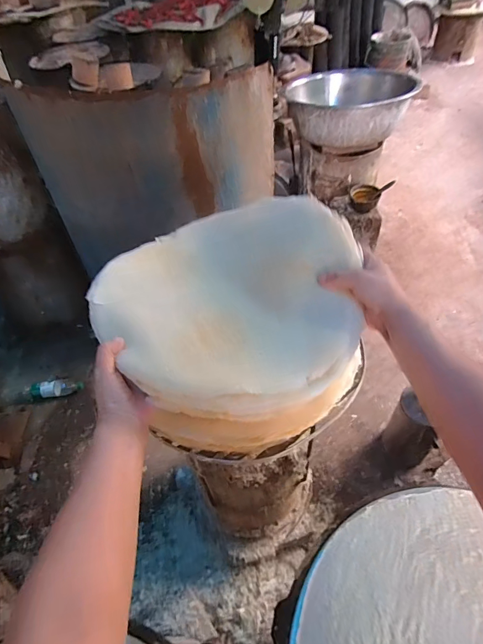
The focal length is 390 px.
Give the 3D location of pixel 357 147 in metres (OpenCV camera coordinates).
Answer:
(0.494, -0.744, 1.662)

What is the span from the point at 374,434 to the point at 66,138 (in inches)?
55.49

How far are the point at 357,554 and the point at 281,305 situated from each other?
30.7cm

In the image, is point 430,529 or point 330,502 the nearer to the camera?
point 430,529

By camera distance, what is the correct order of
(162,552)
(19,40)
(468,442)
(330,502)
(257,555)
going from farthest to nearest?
(19,40) > (330,502) > (162,552) > (257,555) > (468,442)

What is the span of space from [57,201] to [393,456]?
1.516 m

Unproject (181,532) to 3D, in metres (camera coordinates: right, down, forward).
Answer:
(-0.184, 0.648, 1.197)

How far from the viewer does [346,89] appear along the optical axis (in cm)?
182.9

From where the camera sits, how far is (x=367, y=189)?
1.689 metres

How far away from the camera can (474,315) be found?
169.4 centimetres

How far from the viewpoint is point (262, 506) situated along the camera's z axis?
0.880 m

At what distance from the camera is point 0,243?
1.474m

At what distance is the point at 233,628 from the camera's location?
99.7cm

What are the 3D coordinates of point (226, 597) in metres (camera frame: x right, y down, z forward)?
(-0.039, 0.730, 1.032)

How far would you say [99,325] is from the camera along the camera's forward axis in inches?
19.07

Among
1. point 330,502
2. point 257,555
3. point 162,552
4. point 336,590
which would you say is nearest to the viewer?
point 336,590

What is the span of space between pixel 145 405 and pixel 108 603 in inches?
8.14

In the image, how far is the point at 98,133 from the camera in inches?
42.78

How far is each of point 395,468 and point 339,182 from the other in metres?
1.200

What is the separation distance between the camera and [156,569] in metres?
1.119

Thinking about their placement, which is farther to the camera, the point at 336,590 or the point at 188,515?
the point at 188,515

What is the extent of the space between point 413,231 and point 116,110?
1.774 meters
